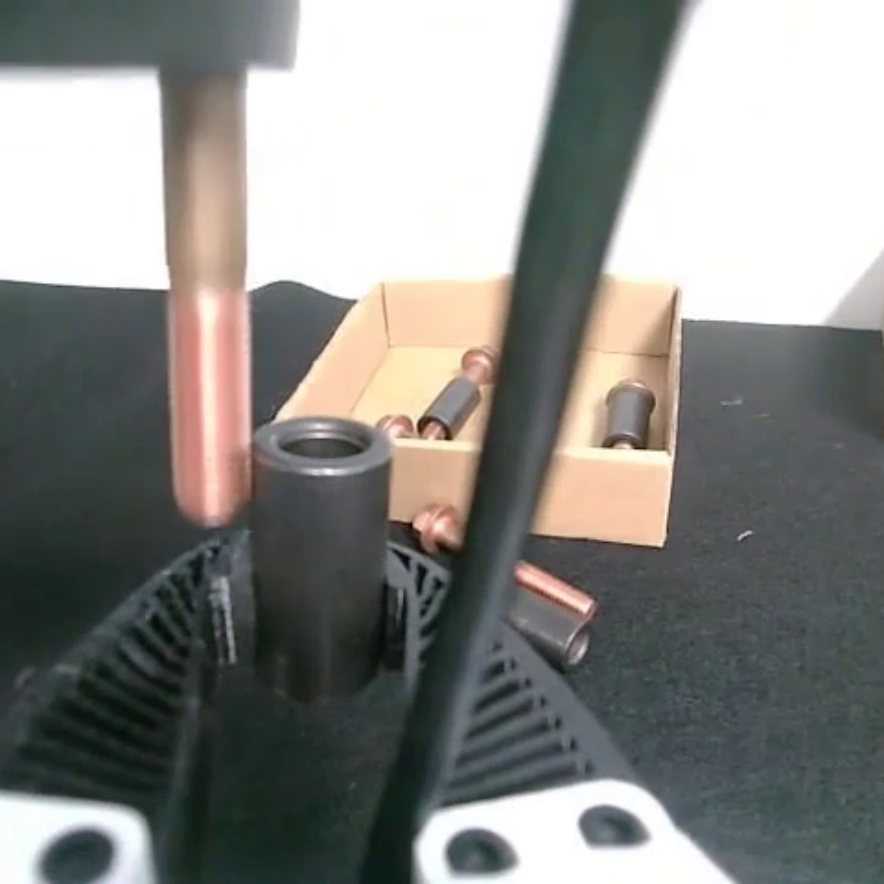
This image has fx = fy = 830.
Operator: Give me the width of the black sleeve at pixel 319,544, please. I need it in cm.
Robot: Just about 1.8 cm.
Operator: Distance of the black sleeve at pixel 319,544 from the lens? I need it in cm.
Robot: I'd say 10.7 cm.
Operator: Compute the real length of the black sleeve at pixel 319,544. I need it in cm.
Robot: About 4.1 cm.
